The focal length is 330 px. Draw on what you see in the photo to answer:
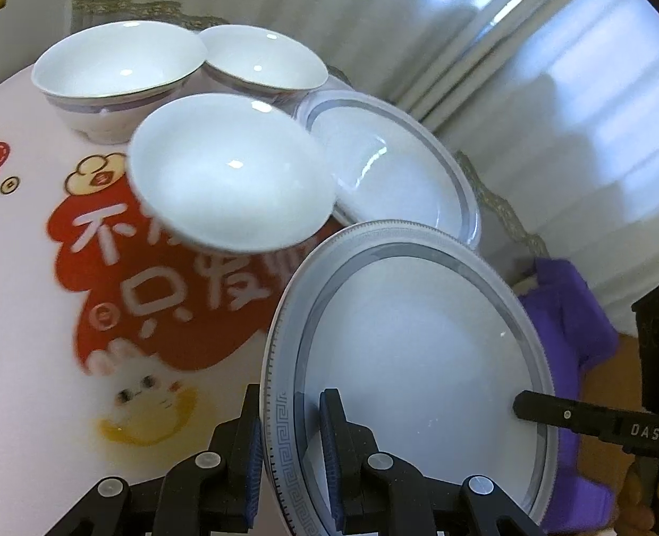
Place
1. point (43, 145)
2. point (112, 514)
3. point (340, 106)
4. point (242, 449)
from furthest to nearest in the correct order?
point (340, 106)
point (43, 145)
point (242, 449)
point (112, 514)

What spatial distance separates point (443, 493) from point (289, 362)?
0.231 ft

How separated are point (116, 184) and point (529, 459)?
326mm

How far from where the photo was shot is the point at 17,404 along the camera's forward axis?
11.2 centimetres

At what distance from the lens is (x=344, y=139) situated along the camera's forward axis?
0.268 m

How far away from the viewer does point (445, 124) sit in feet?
2.959

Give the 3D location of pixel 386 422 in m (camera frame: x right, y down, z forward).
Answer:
(0.028, 0.071, 0.144)

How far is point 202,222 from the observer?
0.582ft

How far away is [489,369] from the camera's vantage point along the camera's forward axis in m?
0.179

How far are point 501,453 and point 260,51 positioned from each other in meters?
0.382

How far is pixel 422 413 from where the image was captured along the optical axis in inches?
6.12

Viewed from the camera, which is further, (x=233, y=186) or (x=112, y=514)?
(x=233, y=186)

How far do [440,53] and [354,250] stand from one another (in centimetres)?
88.6

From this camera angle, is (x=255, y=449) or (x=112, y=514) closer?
(x=112, y=514)

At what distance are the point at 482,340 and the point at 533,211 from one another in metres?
1.057

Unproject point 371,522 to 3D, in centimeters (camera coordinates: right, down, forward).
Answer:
(1.2, 5.7, 6.0)

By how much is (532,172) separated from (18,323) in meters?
1.190

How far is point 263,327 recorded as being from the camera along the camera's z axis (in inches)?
8.00

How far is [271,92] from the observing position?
0.786ft

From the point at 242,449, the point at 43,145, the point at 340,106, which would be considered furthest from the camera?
the point at 340,106

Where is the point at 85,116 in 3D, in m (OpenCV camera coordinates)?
(-0.149, -0.105, 0.157)

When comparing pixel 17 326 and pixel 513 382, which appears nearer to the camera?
pixel 17 326

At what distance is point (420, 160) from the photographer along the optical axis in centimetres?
31.0
